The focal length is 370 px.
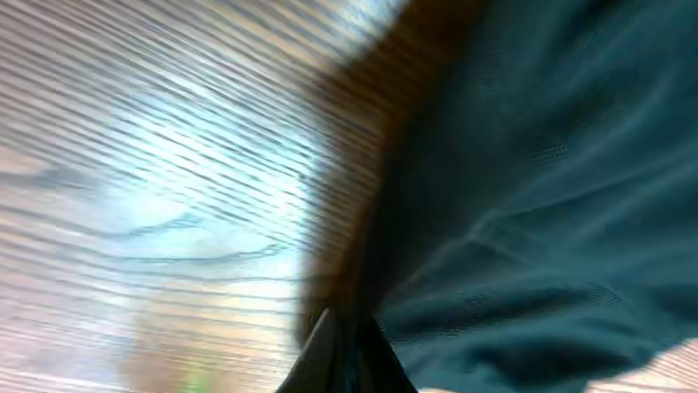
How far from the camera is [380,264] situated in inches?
5.15

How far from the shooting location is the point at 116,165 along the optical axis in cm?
10.9

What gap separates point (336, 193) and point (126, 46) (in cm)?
6.9

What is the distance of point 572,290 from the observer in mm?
158

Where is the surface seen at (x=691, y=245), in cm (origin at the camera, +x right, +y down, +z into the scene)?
(13.6, 2.0, 14.6)

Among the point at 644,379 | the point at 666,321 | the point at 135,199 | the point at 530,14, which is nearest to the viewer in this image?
the point at 530,14

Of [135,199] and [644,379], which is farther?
[644,379]

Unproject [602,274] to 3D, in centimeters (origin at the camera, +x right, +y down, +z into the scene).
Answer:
(10.5, 3.2, 15.3)

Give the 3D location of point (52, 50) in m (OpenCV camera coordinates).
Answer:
(-0.072, -0.035, 0.089)

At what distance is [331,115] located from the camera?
0.346ft

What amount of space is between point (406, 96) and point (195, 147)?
63 millimetres

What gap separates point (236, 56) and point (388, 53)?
3.9 cm

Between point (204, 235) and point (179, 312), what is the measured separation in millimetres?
45

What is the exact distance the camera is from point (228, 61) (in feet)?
0.31

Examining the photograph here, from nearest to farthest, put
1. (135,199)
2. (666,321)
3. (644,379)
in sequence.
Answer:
(135,199) < (666,321) < (644,379)

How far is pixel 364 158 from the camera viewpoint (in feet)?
0.38

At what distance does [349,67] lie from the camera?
0.10 meters

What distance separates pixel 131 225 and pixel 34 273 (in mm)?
44

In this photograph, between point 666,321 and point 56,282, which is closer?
point 56,282

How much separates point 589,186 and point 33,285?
0.20 m

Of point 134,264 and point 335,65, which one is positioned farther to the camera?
point 134,264

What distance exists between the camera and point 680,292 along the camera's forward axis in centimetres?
16.5

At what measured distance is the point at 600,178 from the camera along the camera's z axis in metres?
0.12
